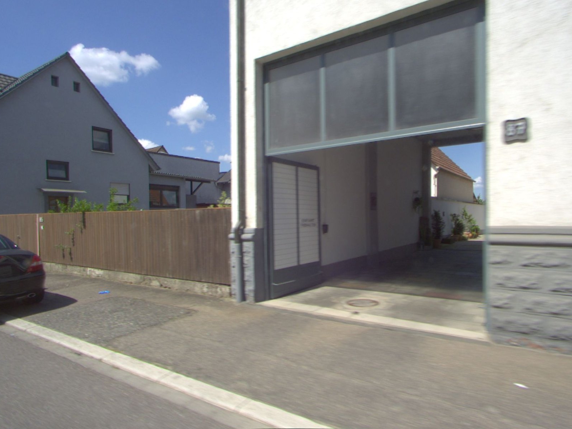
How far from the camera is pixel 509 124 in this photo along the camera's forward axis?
3.89 metres

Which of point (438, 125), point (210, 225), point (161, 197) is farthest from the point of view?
point (161, 197)

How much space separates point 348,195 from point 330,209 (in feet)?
3.21

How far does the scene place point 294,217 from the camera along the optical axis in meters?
6.80

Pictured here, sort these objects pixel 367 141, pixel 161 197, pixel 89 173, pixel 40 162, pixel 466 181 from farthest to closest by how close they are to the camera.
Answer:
pixel 161 197 > pixel 466 181 > pixel 89 173 > pixel 40 162 > pixel 367 141

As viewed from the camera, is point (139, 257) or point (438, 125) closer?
point (438, 125)

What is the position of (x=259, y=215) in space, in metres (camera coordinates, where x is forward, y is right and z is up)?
(6.08, -0.46, -0.02)

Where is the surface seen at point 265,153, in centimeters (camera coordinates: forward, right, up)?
(614, -36, 101)

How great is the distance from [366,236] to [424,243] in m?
4.38

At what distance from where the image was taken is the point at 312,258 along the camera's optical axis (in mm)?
7283

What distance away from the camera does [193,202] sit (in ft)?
101

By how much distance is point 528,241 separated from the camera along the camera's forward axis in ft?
12.2

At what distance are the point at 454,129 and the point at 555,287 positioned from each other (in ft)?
6.82

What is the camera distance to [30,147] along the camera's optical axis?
17.4 meters

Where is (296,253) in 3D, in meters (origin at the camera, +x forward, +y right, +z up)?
(6.82, 0.22, -0.73)

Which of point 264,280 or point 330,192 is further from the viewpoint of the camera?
point 330,192

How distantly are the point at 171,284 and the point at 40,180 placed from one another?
14.6 m

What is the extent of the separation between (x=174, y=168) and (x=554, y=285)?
34.0 m

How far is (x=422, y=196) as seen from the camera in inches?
535

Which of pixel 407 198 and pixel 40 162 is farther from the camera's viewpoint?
pixel 40 162

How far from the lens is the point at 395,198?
1158 centimetres

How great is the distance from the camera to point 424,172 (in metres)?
13.6

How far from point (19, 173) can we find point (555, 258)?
20580 mm
